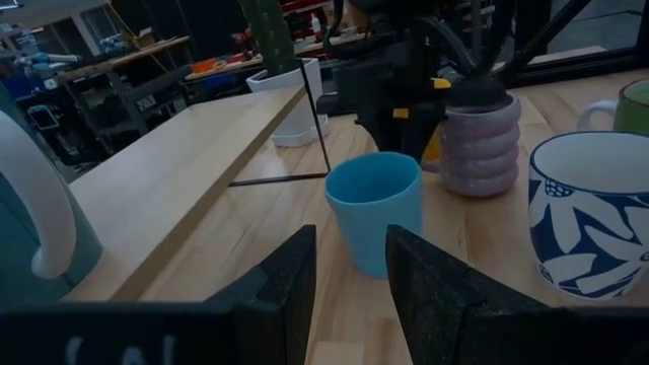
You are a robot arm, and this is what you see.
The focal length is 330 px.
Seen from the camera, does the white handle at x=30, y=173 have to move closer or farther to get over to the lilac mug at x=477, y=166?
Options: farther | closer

farther

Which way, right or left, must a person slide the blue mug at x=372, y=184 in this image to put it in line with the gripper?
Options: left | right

left

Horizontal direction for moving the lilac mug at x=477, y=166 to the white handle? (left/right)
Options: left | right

left

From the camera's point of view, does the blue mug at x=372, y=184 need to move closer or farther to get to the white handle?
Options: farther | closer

closer

